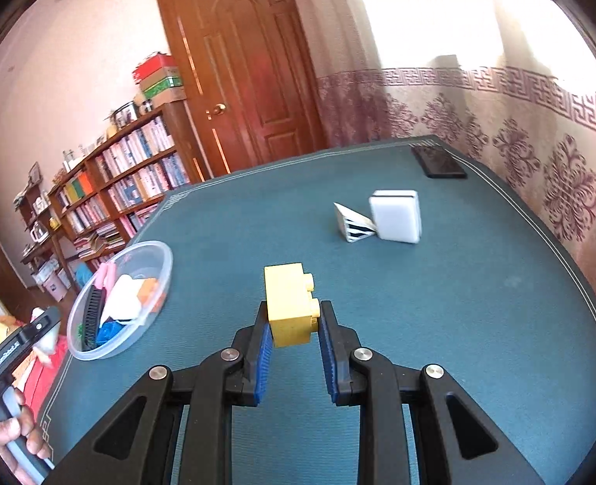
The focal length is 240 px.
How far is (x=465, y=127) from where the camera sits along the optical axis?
353mm

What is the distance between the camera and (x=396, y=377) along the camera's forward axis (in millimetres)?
63

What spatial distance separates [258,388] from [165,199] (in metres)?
0.68

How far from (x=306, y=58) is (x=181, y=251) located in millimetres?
1239

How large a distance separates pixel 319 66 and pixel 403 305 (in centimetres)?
89.4

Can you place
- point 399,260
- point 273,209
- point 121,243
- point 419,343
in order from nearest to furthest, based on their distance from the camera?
point 419,343
point 399,260
point 273,209
point 121,243

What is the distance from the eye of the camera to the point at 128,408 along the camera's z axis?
0.04 meters

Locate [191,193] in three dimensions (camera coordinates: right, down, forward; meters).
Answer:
(-0.279, -0.130, 0.576)

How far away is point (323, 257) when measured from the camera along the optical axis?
10.63 inches

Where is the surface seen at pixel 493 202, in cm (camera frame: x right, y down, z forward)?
(29.3, -6.2, 26.5)

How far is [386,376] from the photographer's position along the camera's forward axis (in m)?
0.06

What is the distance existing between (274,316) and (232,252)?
0.775ft

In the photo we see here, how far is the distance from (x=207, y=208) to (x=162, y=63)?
1143 mm

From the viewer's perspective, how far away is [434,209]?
0.937 feet

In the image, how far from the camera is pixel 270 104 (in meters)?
1.18

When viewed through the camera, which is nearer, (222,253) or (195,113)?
(222,253)

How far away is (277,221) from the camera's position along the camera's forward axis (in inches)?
14.00

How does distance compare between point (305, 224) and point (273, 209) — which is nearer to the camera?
point (305, 224)

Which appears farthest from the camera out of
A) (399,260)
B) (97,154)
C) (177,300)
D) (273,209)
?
(97,154)

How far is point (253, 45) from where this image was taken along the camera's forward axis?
38.01 inches

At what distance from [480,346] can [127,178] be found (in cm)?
178.6

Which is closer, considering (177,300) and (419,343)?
(419,343)

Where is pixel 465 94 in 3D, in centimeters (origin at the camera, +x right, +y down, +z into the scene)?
(31.8, -28.0, 30.0)
